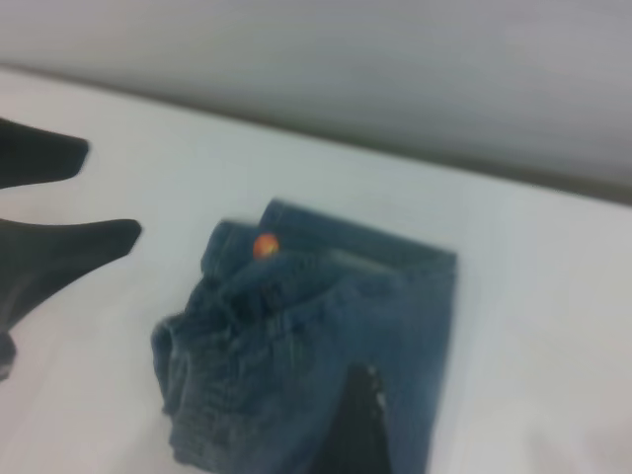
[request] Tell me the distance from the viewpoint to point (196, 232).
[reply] 26.7 inches
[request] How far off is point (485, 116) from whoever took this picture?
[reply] 23.5 inches
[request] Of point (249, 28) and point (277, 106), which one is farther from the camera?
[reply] Point (277, 106)
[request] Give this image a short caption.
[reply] Crumpled dark blue cloth on white surface
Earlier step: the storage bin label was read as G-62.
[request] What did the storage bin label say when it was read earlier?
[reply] The storage bin label said G-62.
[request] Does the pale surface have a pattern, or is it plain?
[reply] Plain, no clear pattern
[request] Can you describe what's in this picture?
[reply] A crumpled dark blue fabric item with a small orange spot near its top lies on a white surface, with dark gripper fingers reaching in from the left.
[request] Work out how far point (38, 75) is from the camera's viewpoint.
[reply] 33.6 inches
